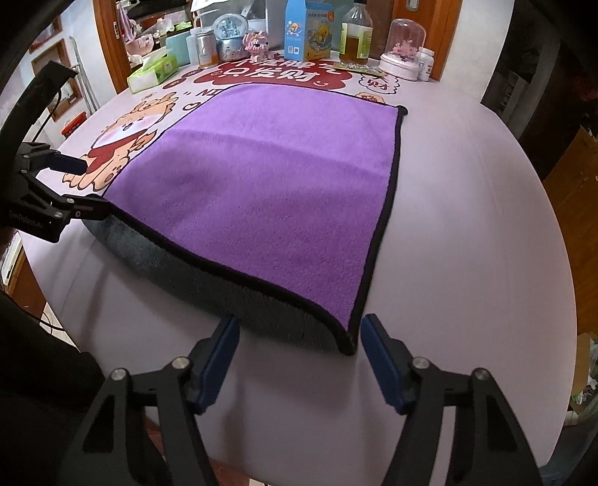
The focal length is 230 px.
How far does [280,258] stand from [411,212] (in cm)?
12.2

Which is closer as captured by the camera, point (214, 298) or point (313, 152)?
point (214, 298)

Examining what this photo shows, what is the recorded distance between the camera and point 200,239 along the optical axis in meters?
0.160

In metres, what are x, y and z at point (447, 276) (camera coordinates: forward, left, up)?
(0.155, -0.118, -0.016)

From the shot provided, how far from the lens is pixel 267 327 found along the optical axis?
134 millimetres

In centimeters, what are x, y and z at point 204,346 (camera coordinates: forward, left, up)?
(8.4, 4.0, -3.7)

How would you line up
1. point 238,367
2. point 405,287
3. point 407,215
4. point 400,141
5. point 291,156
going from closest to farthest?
point 238,367, point 405,287, point 407,215, point 291,156, point 400,141

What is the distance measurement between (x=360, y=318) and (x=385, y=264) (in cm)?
4.6

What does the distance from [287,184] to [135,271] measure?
0.485 feet

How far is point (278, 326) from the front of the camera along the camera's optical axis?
5.24 inches

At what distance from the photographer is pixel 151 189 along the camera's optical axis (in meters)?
0.184

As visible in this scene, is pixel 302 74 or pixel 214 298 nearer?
pixel 214 298

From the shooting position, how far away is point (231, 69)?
1.227ft

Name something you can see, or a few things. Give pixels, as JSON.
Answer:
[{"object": "bottle", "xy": [356, 37]}, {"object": "glass dome", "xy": [405, 49]}, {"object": "blue carton", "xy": [308, 29]}]

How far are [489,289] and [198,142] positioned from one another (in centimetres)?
33.0

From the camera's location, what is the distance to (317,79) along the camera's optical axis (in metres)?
0.329

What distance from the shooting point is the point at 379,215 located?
0.175 meters

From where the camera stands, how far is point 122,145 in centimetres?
23.9
